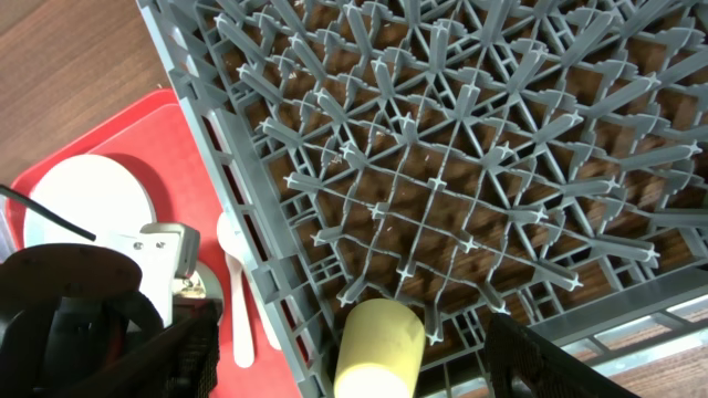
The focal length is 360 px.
The lateral move that lines the hand up with the large grey plastic lattice crate near <450, 143> is 3.8 inches right.
The large grey plastic lattice crate near <450, 143> lies ahead of the gripper tips, along the gripper axis, by 10.5 inches.
